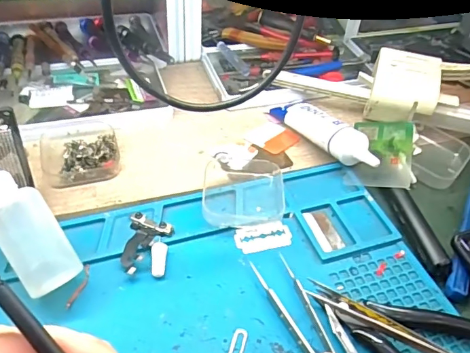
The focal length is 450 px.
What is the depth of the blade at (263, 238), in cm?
33.8
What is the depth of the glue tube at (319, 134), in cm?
41.2
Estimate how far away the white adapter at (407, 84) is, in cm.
44.3
